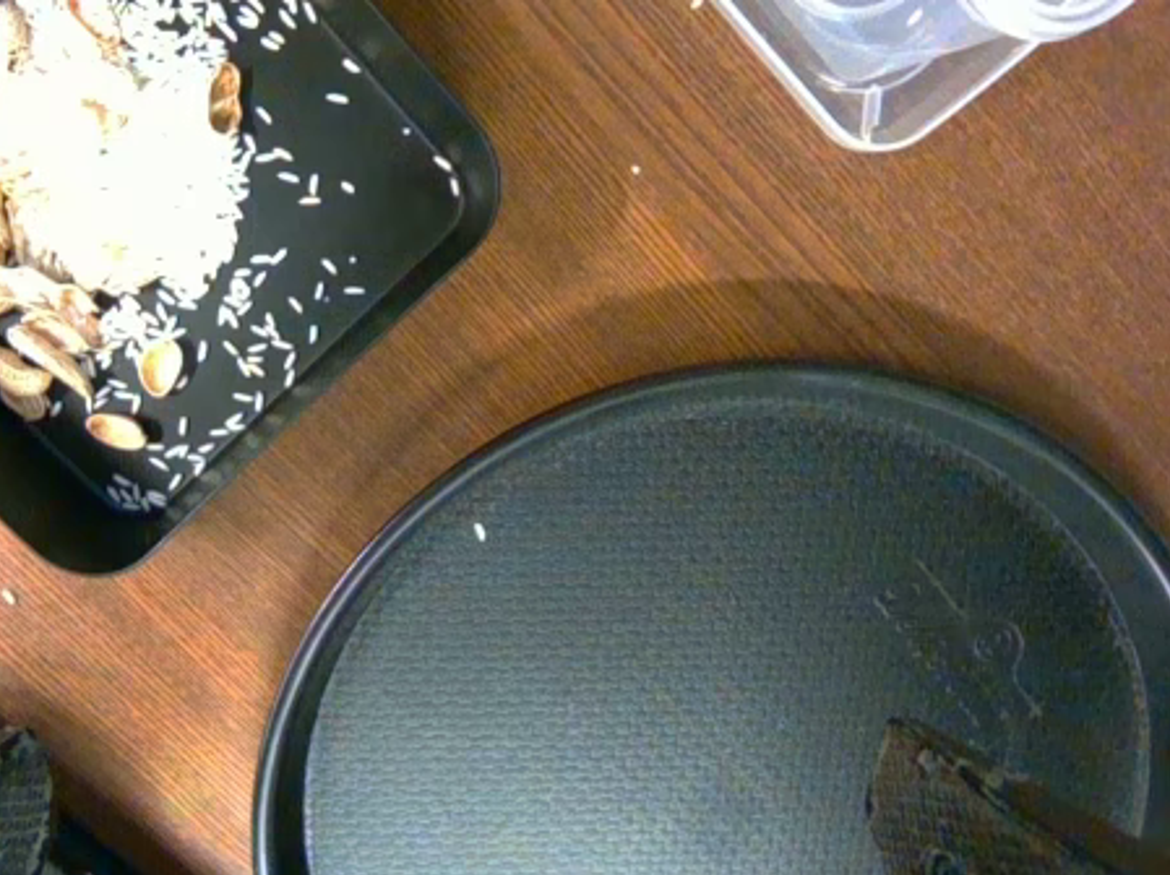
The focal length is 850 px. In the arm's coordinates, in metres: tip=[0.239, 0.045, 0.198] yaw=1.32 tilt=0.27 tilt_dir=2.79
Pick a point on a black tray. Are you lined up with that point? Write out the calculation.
Black tray: at (764, 558)
Going straight down, the gripper lands at: (452, 452)
Error right in the image ≈ 0.115 m
Error up in the image ≈ -0.040 m
Image right, in the arm's axes = (cos(yaw), sin(yaw)) = (cos(1.32), sin(1.32)) = (0.248, 0.969)
Image up, in the arm's axes = (-sin(yaw), cos(yaw)) = (-0.969, 0.248)
Move = error right × image right + error up × image up = 0.115 × (0.248, 0.969) + (-0.040) × (-0.969, 0.248) = (0.067, 0.102) m
Goal = tip + move = (0.239, 0.045) + (0.067, 0.102) = (0.306, 0.147) m
Distance to move = √(0.067² + 0.102²) = 0.122 m
Lined up (within 0.02 m)? 0.122 ≥ 0.02, so no
